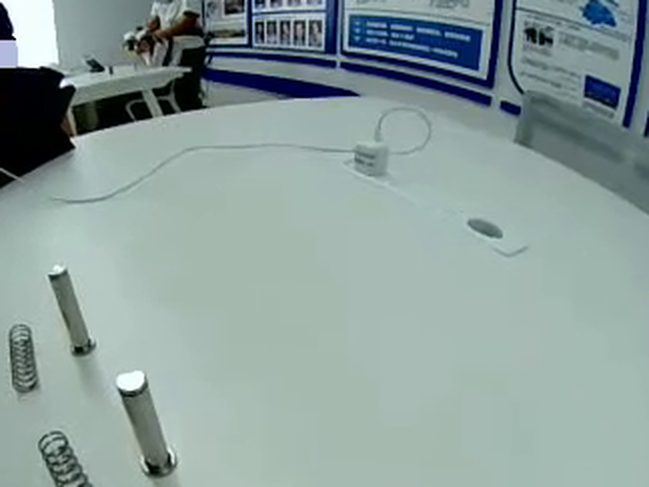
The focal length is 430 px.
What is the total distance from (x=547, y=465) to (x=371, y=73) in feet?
9.295

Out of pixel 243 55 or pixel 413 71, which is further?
pixel 243 55

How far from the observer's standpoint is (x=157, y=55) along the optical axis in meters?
2.411

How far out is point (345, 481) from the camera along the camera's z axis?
0.167 metres

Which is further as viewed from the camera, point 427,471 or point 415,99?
point 415,99

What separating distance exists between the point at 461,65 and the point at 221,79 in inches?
108.68

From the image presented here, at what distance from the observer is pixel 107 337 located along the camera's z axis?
23.4 cm

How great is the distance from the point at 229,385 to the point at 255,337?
42 mm

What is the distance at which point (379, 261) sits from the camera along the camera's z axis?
13.50 inches

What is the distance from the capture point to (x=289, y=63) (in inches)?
129.55

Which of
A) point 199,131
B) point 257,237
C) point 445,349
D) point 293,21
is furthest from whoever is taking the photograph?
point 293,21

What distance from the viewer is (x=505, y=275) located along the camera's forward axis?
0.353 meters

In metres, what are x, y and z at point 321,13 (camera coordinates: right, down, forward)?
(0.051, -1.737, 2.830)

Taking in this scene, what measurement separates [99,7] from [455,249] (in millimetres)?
4725

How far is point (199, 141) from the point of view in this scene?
0.639m

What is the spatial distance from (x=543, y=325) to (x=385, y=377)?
0.501ft

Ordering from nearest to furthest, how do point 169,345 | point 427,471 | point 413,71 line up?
1. point 427,471
2. point 169,345
3. point 413,71

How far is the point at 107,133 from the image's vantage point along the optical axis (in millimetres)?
724

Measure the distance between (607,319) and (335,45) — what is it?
2.946 meters

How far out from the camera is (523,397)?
225mm

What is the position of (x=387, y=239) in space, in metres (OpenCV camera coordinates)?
(0.057, -0.005, 0.380)

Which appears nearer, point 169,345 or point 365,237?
point 169,345

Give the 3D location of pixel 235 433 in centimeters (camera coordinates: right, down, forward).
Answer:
(-4.2, 9.0, 18.4)
